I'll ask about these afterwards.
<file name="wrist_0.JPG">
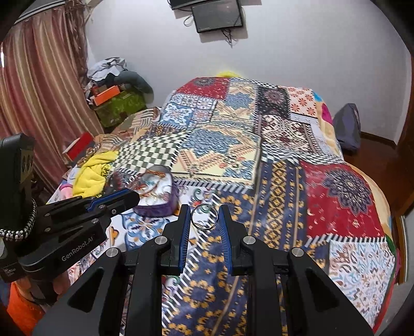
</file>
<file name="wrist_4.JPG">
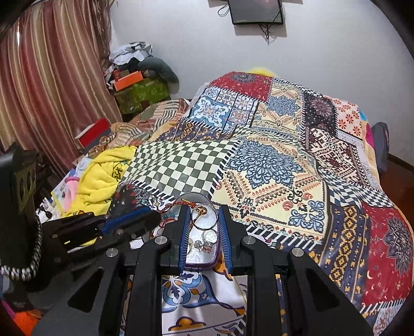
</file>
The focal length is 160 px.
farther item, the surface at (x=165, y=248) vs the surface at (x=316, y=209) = The surface at (x=316, y=209).
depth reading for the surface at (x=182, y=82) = 1503 millimeters.
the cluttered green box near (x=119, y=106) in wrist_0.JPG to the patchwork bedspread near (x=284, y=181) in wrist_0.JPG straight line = 1631 millimeters.
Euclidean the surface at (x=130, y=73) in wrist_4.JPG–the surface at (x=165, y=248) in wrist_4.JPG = 1613 millimeters.
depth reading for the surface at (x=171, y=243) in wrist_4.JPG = 79 millimeters.
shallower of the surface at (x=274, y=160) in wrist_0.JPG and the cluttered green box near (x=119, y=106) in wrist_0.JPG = The surface at (x=274, y=160) in wrist_0.JPG.
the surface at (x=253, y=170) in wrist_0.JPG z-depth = 263 millimeters.
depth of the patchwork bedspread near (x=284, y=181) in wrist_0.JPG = 238 millimeters.
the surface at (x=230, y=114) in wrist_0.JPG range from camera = 586 millimeters.
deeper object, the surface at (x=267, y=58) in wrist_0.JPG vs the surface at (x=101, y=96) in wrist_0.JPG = The surface at (x=101, y=96) in wrist_0.JPG.
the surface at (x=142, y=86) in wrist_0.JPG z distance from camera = 1470 millimeters.
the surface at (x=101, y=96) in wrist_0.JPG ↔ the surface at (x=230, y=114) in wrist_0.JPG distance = 1352 millimeters.
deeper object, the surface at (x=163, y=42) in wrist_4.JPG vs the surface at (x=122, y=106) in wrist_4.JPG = The surface at (x=122, y=106) in wrist_4.JPG.
